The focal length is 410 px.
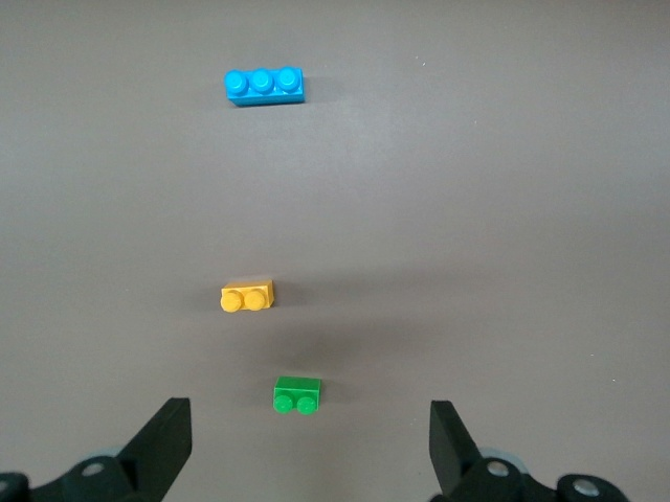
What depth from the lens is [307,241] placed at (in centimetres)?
56.9

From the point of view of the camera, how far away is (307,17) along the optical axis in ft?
1.700

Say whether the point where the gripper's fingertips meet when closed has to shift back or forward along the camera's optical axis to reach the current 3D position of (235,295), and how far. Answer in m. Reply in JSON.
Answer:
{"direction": "forward", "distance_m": 0.369}

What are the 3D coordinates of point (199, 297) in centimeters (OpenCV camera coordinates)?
(-20.0, 6.0, 58.2)

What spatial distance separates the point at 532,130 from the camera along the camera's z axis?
543mm

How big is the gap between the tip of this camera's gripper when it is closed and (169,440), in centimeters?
5.6

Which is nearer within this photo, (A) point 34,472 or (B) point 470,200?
(B) point 470,200

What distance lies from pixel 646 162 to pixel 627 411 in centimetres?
37.1

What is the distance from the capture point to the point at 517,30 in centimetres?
52.1

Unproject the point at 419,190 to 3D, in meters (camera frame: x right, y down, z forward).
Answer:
(0.111, -0.089, 0.557)

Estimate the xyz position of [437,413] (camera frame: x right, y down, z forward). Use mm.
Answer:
(34, 54, 138)

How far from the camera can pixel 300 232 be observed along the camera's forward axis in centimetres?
56.7

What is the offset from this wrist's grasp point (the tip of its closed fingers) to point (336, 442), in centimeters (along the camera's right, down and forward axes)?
(0.8, 22.6, 45.6)

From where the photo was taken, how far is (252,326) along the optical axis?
23.21 inches

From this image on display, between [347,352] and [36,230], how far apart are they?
47.4 centimetres

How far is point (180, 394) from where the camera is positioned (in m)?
0.608

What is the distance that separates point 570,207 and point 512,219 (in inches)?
3.20

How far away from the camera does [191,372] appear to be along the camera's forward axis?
60.2 cm

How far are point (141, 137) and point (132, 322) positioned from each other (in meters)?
0.264

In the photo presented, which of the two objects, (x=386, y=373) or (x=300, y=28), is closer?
(x=300, y=28)

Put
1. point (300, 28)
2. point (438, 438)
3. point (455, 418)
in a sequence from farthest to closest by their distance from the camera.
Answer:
1. point (300, 28)
2. point (455, 418)
3. point (438, 438)

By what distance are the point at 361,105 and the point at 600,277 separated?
0.417m

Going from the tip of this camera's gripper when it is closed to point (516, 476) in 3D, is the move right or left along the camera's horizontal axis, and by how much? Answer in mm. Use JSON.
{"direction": "right", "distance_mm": 57}

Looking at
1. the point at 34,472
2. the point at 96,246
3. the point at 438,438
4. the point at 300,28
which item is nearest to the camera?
the point at 438,438

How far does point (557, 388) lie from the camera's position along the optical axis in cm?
60.6

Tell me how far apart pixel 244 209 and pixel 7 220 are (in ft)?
1.093
